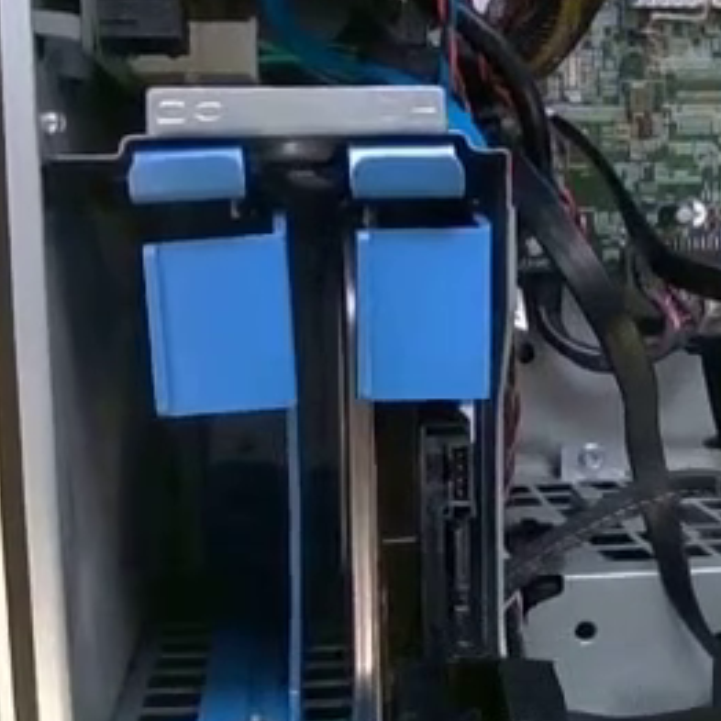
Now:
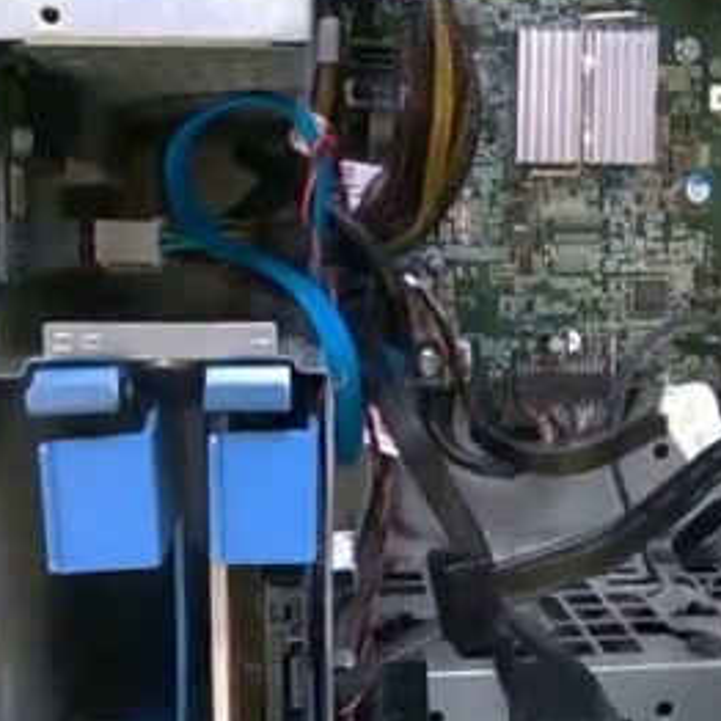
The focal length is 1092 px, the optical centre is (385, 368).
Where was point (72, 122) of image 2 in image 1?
out of view
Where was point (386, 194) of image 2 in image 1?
[517, 4]
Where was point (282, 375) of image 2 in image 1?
[449, 156]
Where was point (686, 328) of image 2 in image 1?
out of view
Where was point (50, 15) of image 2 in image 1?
out of view
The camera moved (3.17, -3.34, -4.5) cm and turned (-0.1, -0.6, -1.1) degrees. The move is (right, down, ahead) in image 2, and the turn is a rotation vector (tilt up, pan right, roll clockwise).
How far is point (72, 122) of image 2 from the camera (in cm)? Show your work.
Match in image 1: out of view, so can't triangulate
Depth ≈ 23.6 cm
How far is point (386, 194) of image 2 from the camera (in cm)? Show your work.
Match in image 1: (517, 4)
Lens distortion: small
Without the rotation = (517, 4) rotated by (0.1, 0.6, 1.1) degrees = (536, 4)
Parallax in y = 4 - 194 = -190 px
Pixels from centre = 4 - 368 = -364 px
Depth = (focal length * move down - pixels from centre * move ahead) / parallax = (1092 * (-3.34) - (-364) * (-4.5)) / (-190) = (-3647.28 - 1638) / (-190) = -5285.28 / (-190) = 27.8 cm
